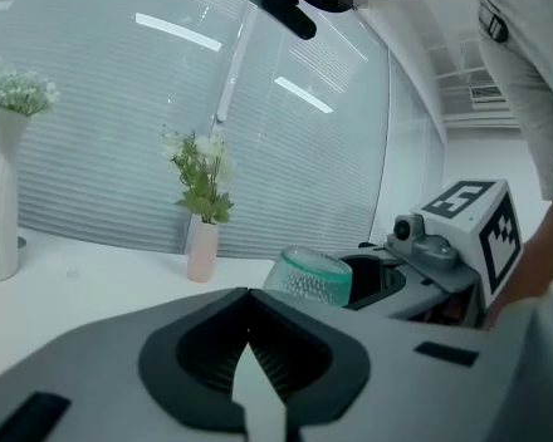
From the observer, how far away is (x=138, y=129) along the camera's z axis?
40.5 centimetres

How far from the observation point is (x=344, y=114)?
0.866 meters

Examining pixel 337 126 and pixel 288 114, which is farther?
pixel 337 126

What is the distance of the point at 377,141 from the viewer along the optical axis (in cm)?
107.3

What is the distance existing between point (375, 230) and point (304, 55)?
3.566 feet

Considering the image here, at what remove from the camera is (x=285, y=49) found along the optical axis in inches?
24.11

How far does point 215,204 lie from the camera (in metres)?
0.366

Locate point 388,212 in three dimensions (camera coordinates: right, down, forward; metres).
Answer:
(0.816, -0.046, 1.300)

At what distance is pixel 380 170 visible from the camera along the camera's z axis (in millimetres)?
1132

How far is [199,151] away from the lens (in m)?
0.314

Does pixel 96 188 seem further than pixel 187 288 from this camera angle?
Yes

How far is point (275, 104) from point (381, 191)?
0.907 m

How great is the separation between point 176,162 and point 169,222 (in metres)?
0.242

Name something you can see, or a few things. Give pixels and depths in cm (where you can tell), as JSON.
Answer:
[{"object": "small pink vase", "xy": [202, 247], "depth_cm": 35.6}, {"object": "cup", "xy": [307, 274]}]

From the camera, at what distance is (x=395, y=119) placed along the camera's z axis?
1.192 metres

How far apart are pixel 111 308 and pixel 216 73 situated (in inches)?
26.99

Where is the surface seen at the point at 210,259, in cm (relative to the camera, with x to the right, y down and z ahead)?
(-13.3, 8.1, 36.9)

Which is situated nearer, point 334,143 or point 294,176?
point 294,176
